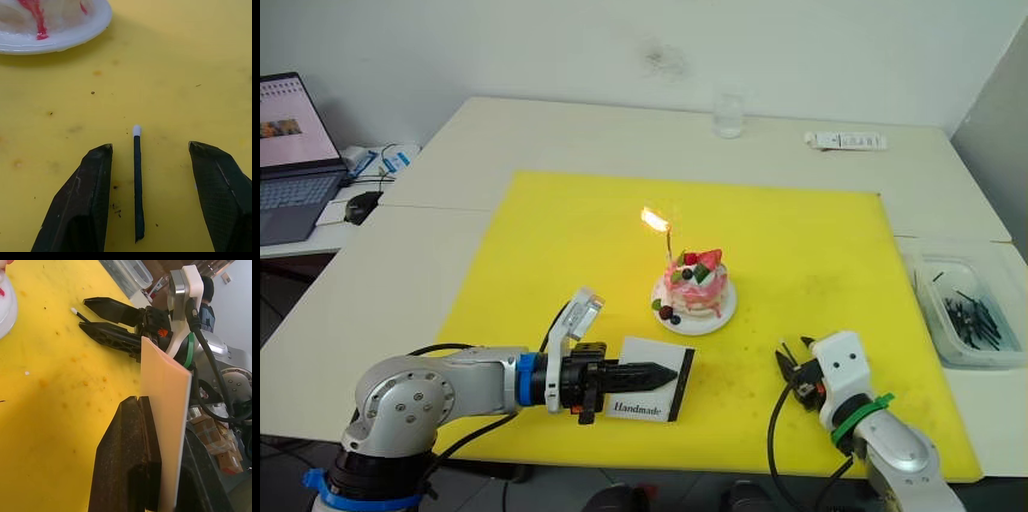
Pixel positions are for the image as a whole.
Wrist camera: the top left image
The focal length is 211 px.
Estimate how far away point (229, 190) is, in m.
0.065
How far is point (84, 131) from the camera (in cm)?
11.7
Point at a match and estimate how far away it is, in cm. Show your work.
Location: (137, 182)
Endpoints: (137, 125), (139, 239)
Span in the image = √((139 - 137)² + (239 - 125)²) = 114 px
Real span ≈ 5.6 cm
Distance from the camera = focal length · real span / span in the image = 211 · 5.6 / 114 = 10.4 cm
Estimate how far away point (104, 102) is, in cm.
13.1
